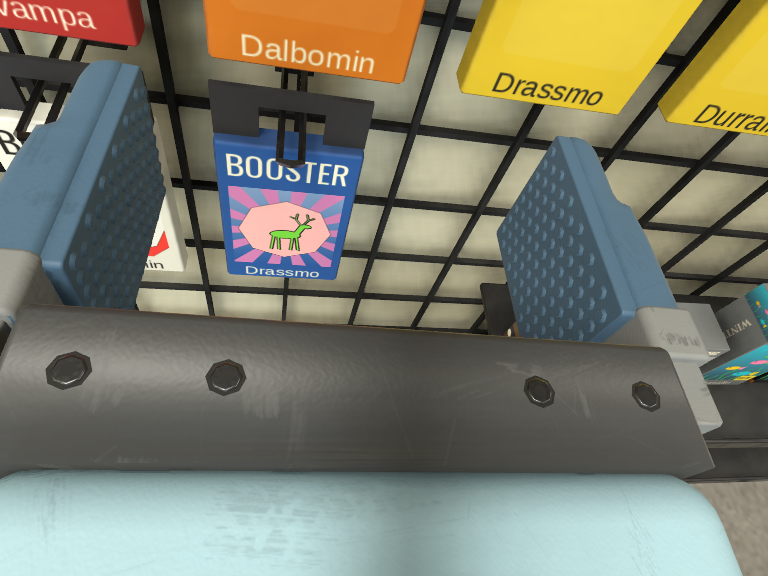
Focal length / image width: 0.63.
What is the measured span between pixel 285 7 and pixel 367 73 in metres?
0.04

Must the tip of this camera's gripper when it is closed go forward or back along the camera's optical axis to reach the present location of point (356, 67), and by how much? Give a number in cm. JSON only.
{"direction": "forward", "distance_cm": 9.6}

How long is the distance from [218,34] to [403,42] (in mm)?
78

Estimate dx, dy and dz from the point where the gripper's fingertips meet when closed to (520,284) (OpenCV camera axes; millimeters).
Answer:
(45, 31, 5)

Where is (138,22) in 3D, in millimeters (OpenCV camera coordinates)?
(-102, -111, 205)

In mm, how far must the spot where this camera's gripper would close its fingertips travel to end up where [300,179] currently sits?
162

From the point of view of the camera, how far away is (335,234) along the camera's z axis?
328 millimetres

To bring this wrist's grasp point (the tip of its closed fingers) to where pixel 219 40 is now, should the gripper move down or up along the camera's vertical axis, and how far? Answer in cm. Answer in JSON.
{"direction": "up", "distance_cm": 7.3}

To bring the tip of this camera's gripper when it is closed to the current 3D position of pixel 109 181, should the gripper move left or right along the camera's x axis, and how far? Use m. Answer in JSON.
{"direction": "left", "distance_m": 0.042}

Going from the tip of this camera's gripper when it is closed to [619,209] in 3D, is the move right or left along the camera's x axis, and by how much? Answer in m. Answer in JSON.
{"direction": "right", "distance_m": 0.060}

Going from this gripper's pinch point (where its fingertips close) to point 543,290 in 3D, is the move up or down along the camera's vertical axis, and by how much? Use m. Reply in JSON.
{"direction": "down", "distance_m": 0.032}

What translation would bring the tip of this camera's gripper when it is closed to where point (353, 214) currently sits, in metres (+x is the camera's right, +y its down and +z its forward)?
(-0.021, -0.039, 0.345)

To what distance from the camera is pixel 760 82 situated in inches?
9.58

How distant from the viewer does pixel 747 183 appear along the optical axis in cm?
46.8

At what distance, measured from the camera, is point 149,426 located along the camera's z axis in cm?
5.7

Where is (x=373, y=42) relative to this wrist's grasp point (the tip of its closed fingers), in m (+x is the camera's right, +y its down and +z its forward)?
(0.003, -0.074, 0.086)

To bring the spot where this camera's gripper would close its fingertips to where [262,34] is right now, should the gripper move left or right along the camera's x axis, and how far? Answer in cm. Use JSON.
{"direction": "left", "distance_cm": 4.3}

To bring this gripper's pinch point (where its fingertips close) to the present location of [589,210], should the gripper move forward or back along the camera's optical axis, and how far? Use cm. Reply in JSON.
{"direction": "back", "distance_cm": 1.9}

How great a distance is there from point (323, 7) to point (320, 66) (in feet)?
0.09

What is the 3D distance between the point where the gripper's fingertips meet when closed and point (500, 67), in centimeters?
13.7
